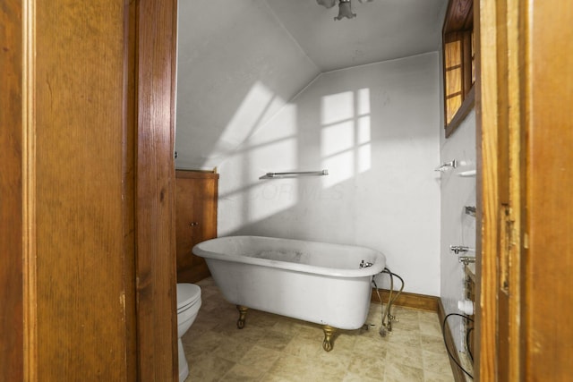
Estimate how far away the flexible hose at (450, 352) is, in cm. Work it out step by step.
Opposite edges: (463, 314), (465, 374)
Actual size ~ 25.2 cm
Size in pixels = sqrt((465 - 463)**2 + (374 - 314)**2) = 60 px
Focal length ~ 260 px
Distance = focal length * actual size / size in pixels = 260 * 25.2 / 60 = 109.2 cm
